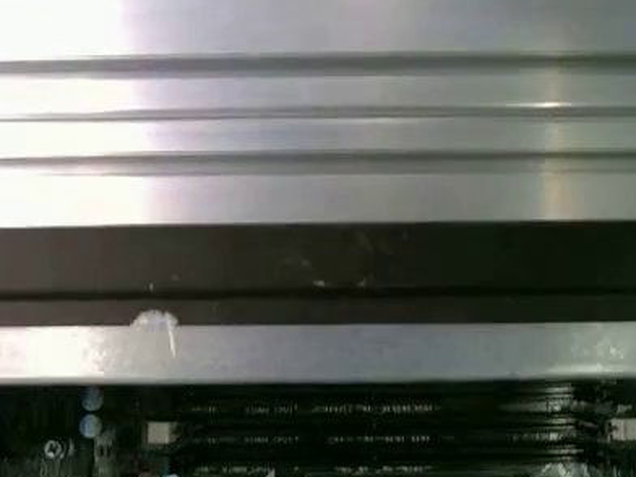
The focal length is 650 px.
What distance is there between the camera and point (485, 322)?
0.244 ft

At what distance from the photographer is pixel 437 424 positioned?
0.709ft

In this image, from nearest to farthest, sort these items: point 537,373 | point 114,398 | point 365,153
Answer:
point 537,373 < point 114,398 < point 365,153

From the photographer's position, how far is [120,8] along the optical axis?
262mm

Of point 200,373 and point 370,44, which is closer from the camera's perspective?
point 200,373

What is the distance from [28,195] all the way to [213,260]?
0.205m

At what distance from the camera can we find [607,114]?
26.2 centimetres

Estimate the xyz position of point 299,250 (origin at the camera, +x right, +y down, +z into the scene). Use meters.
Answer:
(-0.002, 0.001, 0.074)

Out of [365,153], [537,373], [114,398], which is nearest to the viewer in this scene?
[537,373]

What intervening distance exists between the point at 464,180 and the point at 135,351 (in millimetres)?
201

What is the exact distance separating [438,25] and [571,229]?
208 mm

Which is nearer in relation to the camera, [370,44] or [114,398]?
[114,398]

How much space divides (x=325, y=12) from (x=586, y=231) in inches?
8.31

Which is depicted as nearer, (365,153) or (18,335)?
(18,335)

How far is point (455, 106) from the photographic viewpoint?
10.25 inches

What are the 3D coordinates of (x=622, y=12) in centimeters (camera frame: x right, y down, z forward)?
(12.4, -9.2, 26.5)

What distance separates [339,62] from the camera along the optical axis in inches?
10.26

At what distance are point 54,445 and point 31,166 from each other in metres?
0.109

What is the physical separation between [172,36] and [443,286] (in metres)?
0.218

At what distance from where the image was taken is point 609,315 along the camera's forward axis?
75 mm

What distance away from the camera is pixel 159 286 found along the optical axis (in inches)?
2.91

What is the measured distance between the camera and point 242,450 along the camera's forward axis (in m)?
0.215

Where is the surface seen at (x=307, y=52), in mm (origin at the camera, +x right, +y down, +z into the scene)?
(-4, -74, 261)
